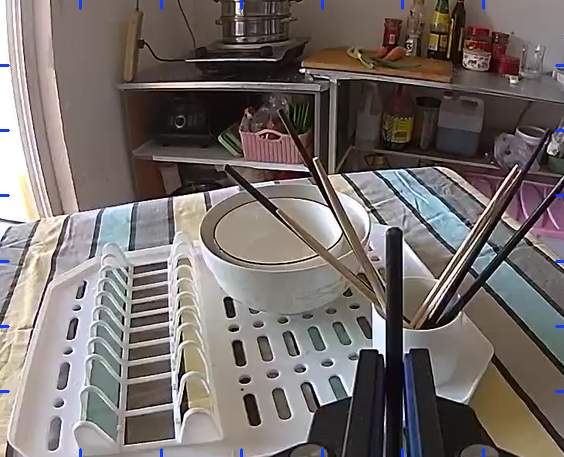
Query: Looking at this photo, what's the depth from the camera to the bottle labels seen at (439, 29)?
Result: about 1492 millimetres
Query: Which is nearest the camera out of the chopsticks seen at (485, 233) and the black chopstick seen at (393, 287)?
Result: the black chopstick
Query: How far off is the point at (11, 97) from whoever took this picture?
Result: about 1267 millimetres
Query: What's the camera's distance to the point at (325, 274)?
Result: about 375 millimetres
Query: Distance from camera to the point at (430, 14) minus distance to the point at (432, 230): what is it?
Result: about 966 millimetres
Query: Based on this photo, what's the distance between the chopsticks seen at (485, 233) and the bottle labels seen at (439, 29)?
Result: about 1409 millimetres
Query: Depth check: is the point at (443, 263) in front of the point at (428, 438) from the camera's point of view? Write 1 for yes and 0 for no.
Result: 0
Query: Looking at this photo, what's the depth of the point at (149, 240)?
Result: about 563 millimetres
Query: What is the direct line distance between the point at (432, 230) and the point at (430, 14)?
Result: about 1282 millimetres
